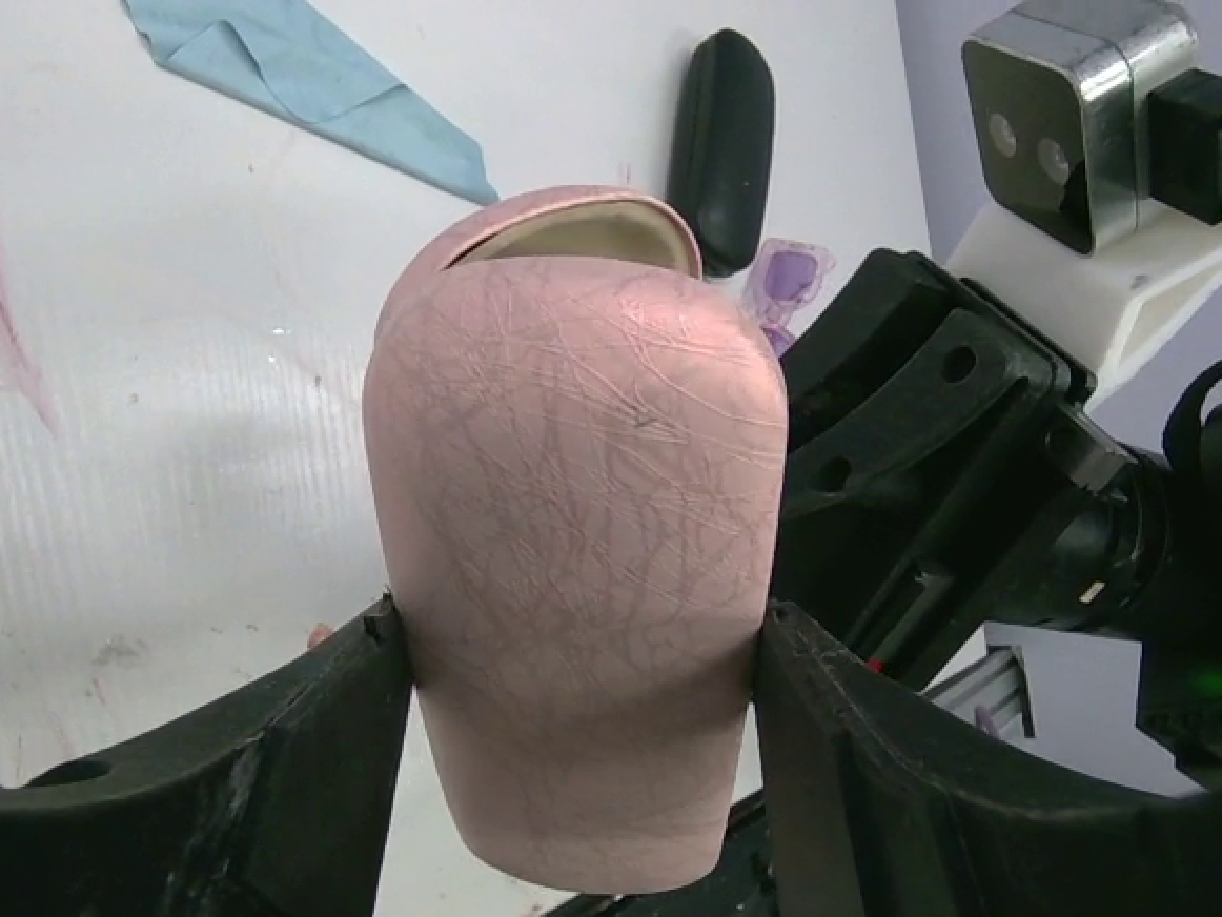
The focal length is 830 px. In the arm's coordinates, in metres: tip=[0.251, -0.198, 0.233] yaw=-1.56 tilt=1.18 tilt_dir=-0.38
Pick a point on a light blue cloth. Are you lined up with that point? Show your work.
Light blue cloth: pixel (270, 53)
Going straight down, the gripper lands at: (588, 618)
Error right in the picture ≈ 0.003 m
Error up in the picture ≈ 0.235 m
Picture right, in the arm's axes = (cos(yaw), sin(yaw)) = (cos(-1.56), sin(-1.56)) = (0.011, -1.000)
Picture up, in the arm's axes = (-sin(yaw), cos(yaw)) = (1.000, 0.011)
Move = error right × picture right + error up × picture up = 0.003 × (0.011, -1.000) + 0.235 × (1.000, 0.011) = (0.235, 0.000) m
New position = tip + move = (0.251, -0.198) + (0.235, 0.000) = (0.486, -0.198) m
Distance to move = √(0.235² + 0.000²) = 0.235 m
Lined up (within 0.02 m)? 0.235 ≥ 0.02, so no
